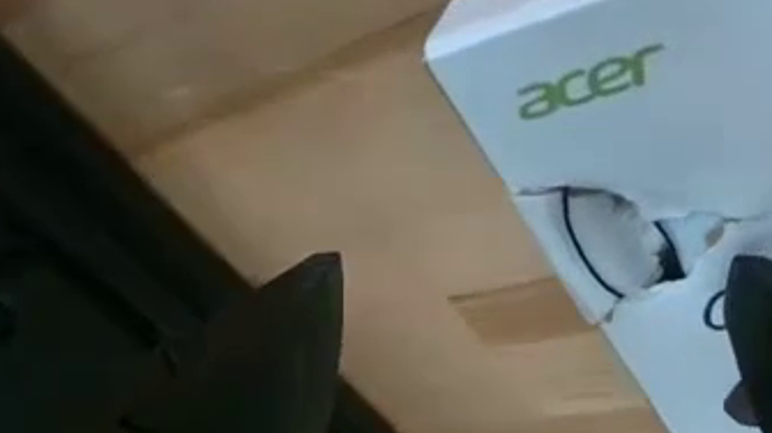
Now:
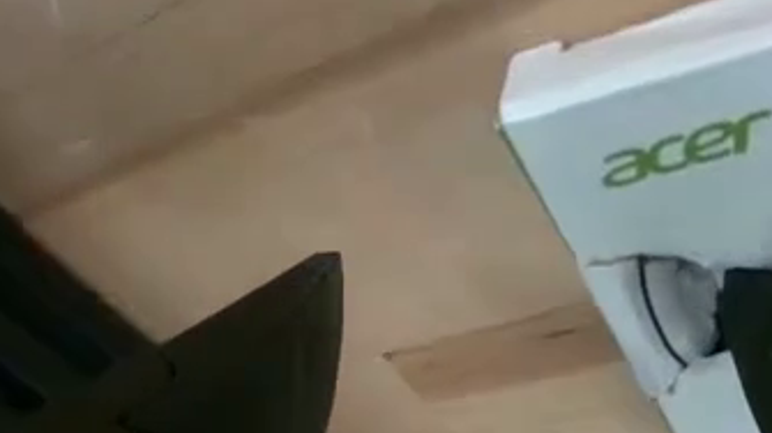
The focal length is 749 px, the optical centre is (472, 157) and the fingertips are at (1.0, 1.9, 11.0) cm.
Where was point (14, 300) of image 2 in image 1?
[124, 228]
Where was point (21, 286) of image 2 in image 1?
[130, 216]
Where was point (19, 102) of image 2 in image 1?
[131, 51]
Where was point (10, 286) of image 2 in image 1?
[120, 216]
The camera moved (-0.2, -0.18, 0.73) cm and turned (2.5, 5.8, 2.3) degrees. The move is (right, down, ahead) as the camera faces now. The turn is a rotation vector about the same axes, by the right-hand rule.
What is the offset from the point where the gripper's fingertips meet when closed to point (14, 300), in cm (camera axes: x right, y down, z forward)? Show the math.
In image 1: (124, 228)
Lens distortion: small
Corrected for the turn = (124, 228) rotated by (-2.5, -5.8, -2.3) degrees = (29, 282)
Parallax in y = 282 - 300 = -18 px
Pixels from centre = 282 - 157 = 125 px
Depth = (focal length * move down - pixels from centre * move ahead) / parallax = (749 * (-0.18) - 125 * 0.73) / (-18) = (-134.82 - 91.25) / (-18) = -226.07 / (-18) = 12.6 cm
Right of the camera = (x - centre x) * depth / focal length = (14 - 472) * 12.6 / 749 = -7.7 cm
Down from the camera = (y - centre y) * depth / focal length = (300 - 157) * 12.6 / 749 = 2.4 cm
Offset = (right, down, depth) - fingertips = (-7.7, 2.4, 12.6) - (1.0, 1.9, 11.0) = (-8.7, 0.5, 1.6) cm
Would the fingertips close on that exact spot? no
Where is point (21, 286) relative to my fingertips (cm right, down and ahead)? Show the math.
In image 1: (130, 216)
Lens distortion: small
Corrected for the turn = (130, 216) rotated by (-2.5, -5.8, -2.3) degrees = (35, 269)
Parallax in y = 269 - 286 = -17 px
Pixels from centre = 269 - 157 = 112 px
Depth = (focal length * move down - pixels from centre * move ahead) / parallax = (749 * (-0.18) - 112 * 0.73) / (-17) = (-134.82 - 81.76) / (-17) = -216.58 / (-17) = 12.7 cm
Right of the camera = (x - centre x) * depth / focal length = (21 - 472) * 12.7 / 749 = -7.6 cm
Down from the camera = (y - centre y) * depth / focal length = (286 - 157) * 12.7 / 749 = 2.2 cm
Offset = (right, down, depth) - fingertips = (-7.6, 2.2, 12.7) - (1.0, 1.9, 11.0) = (-8.6, 0.3, 1.7) cm
Would the fingertips close on that exact spot? no
